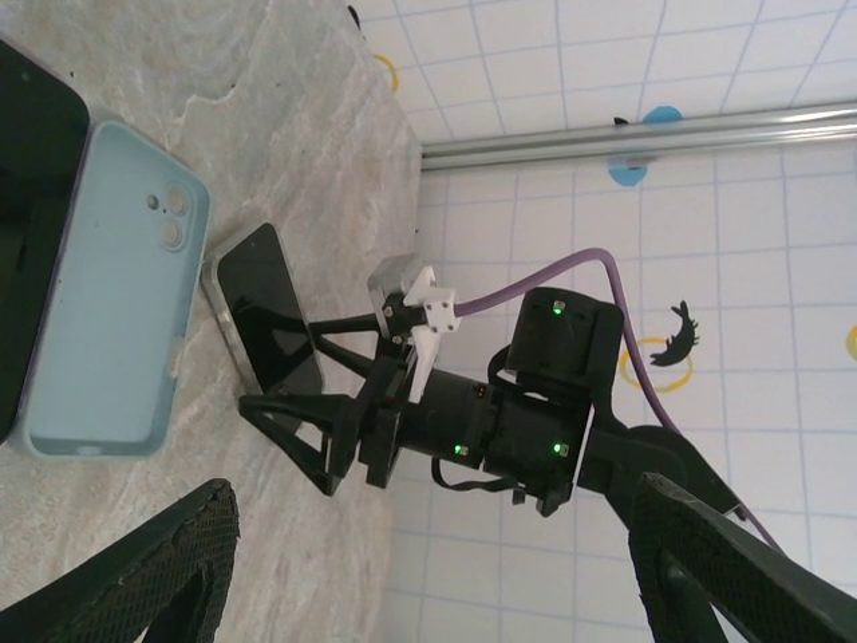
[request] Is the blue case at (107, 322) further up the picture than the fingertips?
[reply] yes
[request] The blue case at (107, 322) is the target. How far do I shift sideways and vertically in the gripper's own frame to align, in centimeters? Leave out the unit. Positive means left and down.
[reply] 15.0, 3.7
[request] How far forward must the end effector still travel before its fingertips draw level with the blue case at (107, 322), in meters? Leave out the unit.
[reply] 0.144
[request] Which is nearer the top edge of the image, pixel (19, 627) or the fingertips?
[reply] the fingertips
